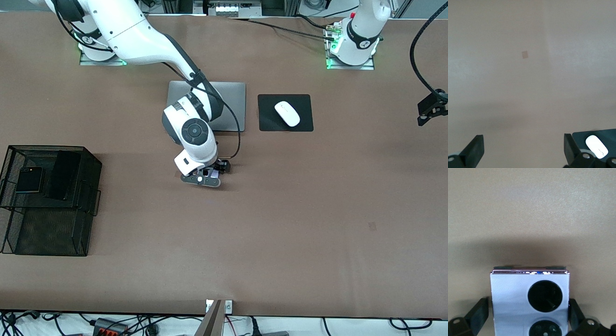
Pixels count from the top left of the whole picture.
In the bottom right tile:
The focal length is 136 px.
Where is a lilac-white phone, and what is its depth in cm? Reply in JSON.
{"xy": [530, 302], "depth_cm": 12.6}
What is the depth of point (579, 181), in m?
0.124
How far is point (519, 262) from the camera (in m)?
0.139
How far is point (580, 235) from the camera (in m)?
0.132
